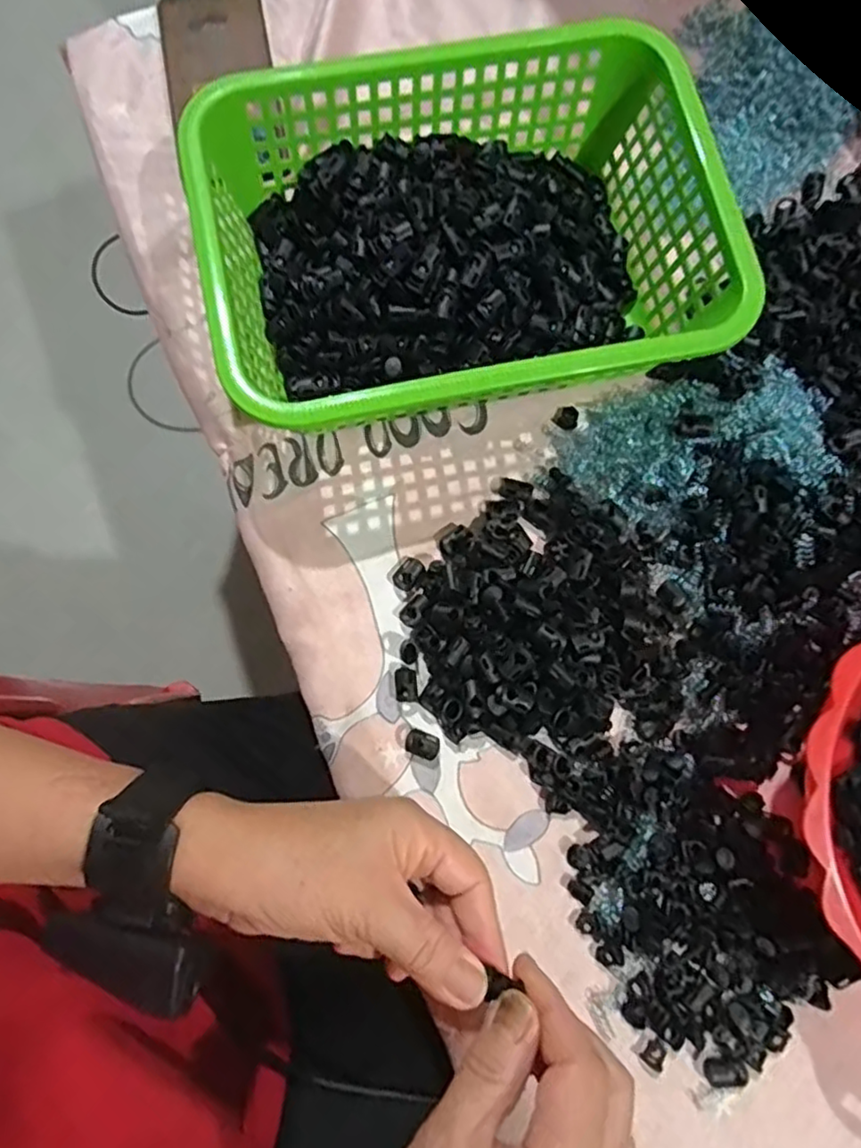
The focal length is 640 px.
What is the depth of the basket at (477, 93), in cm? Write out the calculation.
Opposite edges: (198, 272), (728, 177)
Physical size ≈ 33.1 cm
Size in the image = √((728 − 198)² + (272 − 177)²) = 538 px
Depth = focal length × physical size ÷ size in the image = 640 × 33.1 ÷ 538 = 39.4 cm
